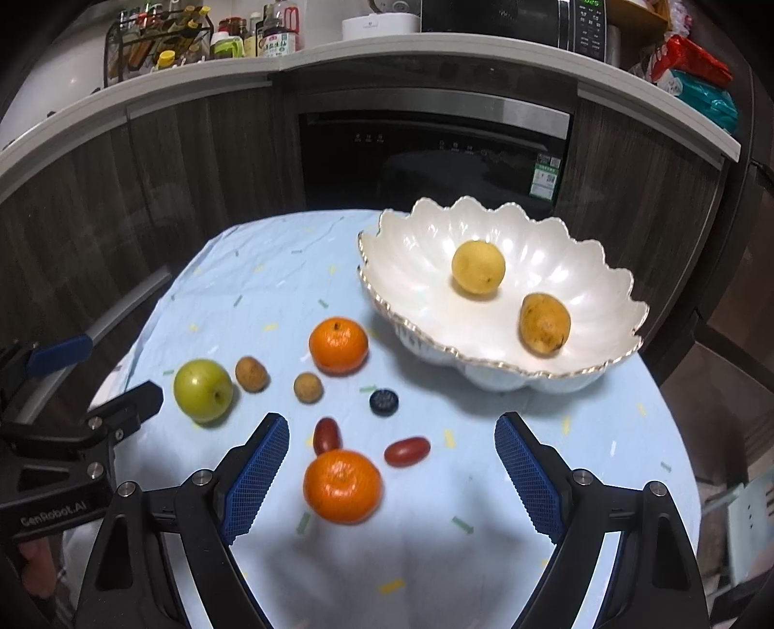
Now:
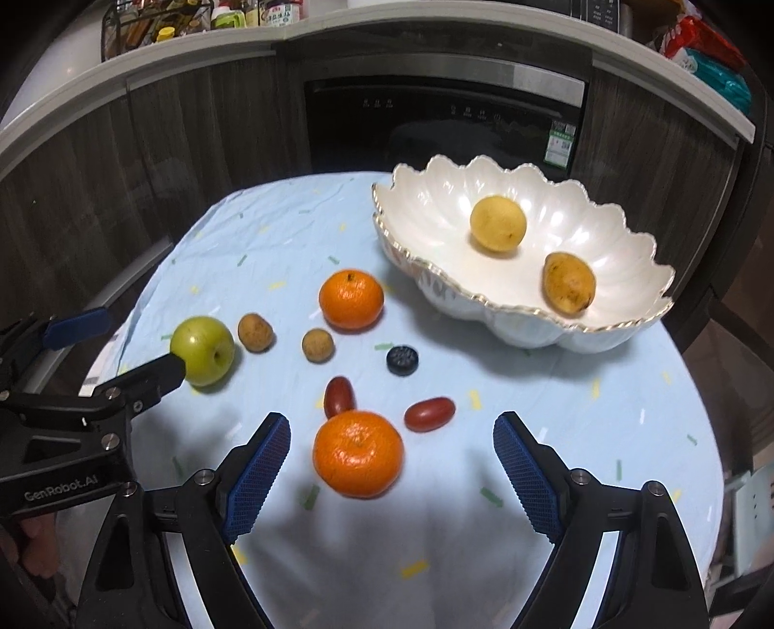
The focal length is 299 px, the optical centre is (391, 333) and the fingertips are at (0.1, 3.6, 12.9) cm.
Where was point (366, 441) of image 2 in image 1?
[348, 477]
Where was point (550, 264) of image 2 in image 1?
[526, 307]
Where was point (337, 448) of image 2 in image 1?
[324, 482]
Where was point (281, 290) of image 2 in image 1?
[274, 331]
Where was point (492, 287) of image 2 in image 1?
[470, 331]
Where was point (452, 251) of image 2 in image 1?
[434, 295]
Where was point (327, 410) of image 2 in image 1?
[316, 448]
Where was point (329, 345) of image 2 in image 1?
[318, 388]
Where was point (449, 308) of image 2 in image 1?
[424, 357]
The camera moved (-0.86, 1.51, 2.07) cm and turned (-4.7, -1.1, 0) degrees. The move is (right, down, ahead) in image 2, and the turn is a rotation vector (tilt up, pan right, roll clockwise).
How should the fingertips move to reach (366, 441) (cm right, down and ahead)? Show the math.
Match in image 1: (348, 477)
Lens distortion: too large to triangulate
Depth ≈ 13.0 cm
Right of the camera ≈ -1.1 cm
Down from the camera ≈ 4.9 cm
Offset = (right, down, depth) − fingertips = (-1.1, 4.9, 13.0) − (0.1, 3.6, 12.9) = (-1.2, 1.3, 0.1) cm
Would closing now pinch that exact spot? maybe
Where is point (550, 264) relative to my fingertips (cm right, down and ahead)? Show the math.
Match in image 1: (526, 307)
Lens distortion: too large to triangulate
Depth ≈ 22.4 cm
Right of the camera ≈ 13.5 cm
Down from the camera ≈ -5.8 cm
Offset = (right, down, depth) − fingertips = (13.5, -5.8, 22.4) − (0.1, 3.6, 12.9) = (13.4, -9.4, 9.5) cm
Would closing now pinch that exact spot? no
